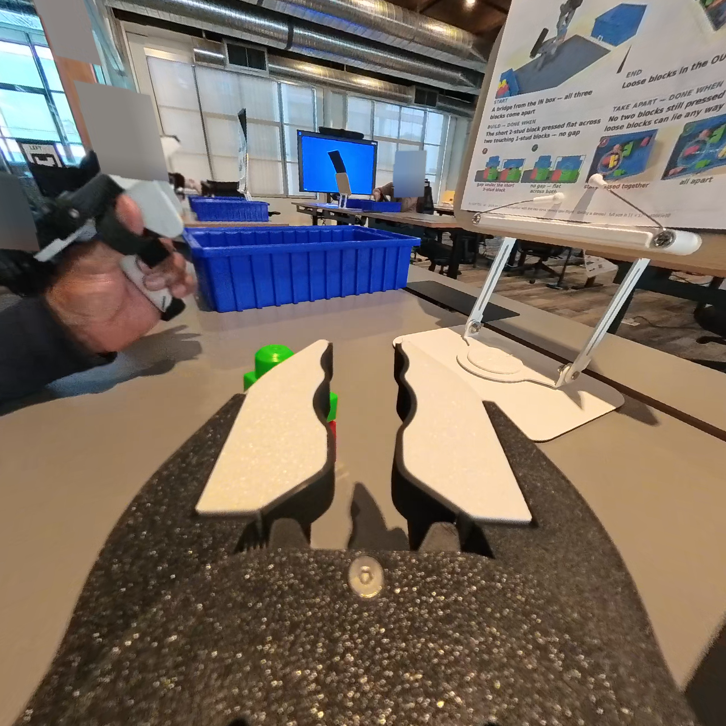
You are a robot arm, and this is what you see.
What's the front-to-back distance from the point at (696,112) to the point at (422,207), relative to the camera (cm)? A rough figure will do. 378 cm.
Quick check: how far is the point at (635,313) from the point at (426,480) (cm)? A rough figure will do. 403 cm.
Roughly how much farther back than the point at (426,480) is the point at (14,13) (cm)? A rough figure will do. 350 cm.
